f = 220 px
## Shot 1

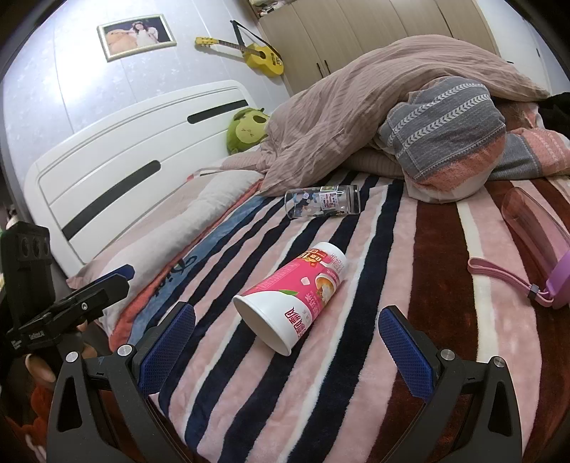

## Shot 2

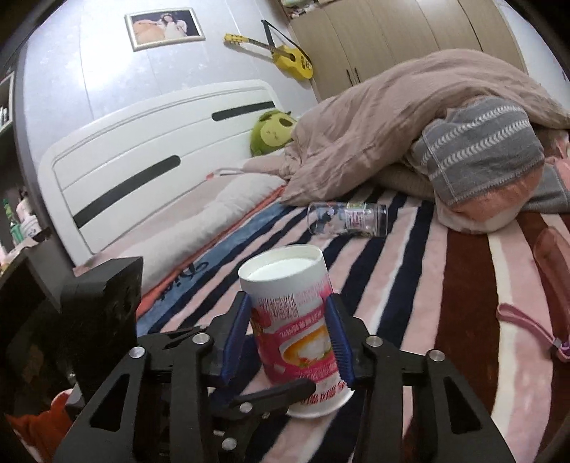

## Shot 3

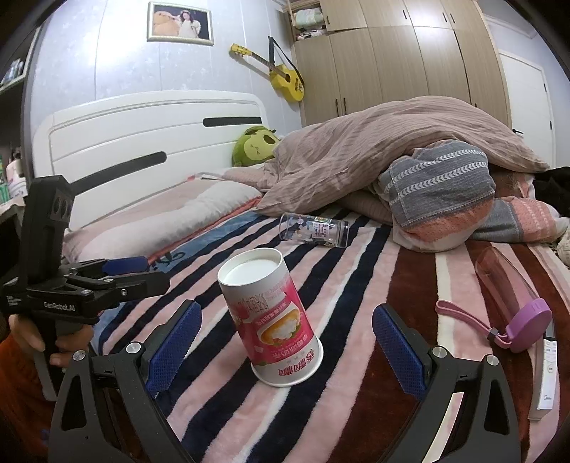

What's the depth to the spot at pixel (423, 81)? 1206mm from the camera.
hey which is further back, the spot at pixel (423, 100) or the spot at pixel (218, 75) That would be the spot at pixel (218, 75).
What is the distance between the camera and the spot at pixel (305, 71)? About 1723mm.
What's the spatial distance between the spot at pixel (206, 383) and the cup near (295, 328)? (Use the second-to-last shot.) Looks like 62mm.
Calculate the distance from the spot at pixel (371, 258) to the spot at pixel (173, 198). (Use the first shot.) roughly 777mm
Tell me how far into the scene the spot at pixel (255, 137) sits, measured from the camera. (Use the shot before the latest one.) Roughly 1071mm from the viewpoint.
